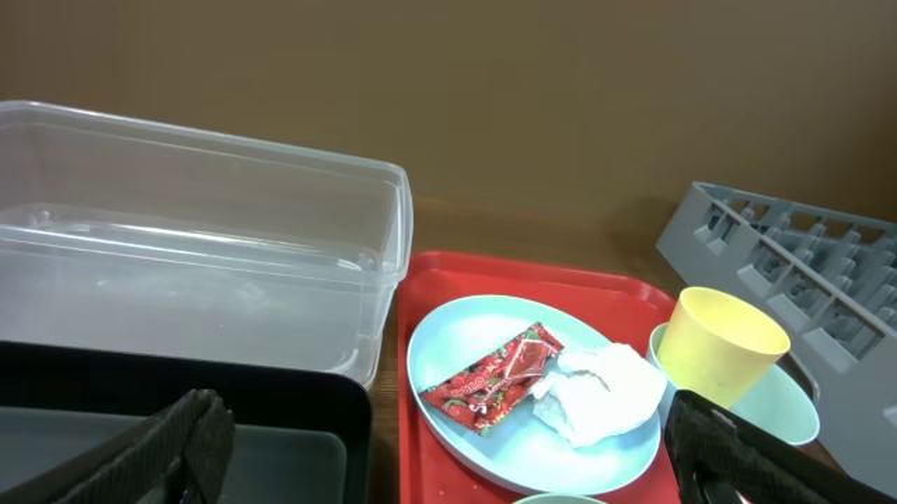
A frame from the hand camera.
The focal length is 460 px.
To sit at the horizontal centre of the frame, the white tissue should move left.
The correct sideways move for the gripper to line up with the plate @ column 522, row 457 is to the right.
